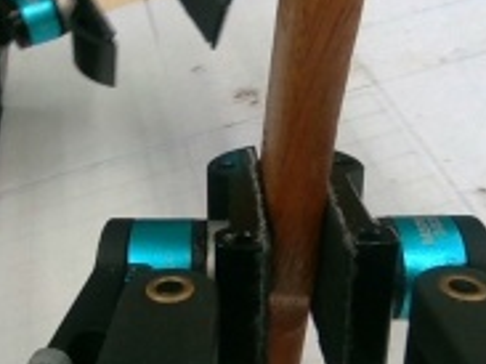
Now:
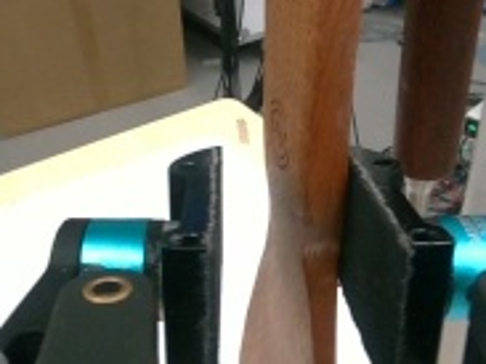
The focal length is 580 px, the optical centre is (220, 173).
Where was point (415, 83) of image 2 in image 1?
moved
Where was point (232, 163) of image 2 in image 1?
out of view
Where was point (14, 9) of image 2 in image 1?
out of view
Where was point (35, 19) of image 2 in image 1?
out of view
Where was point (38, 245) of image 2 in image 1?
hidden
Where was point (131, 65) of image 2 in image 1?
out of view
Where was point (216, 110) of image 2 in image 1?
out of view
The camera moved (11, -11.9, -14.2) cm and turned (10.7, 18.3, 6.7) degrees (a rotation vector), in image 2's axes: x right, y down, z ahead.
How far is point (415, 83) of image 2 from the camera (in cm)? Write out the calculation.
Same point in image 1: it moved, so can't triangulate
Depth ≈ 13.9 cm
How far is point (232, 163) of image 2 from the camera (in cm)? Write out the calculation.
Same point in image 1: out of view, so can't triangulate
Depth ≈ 70.3 cm
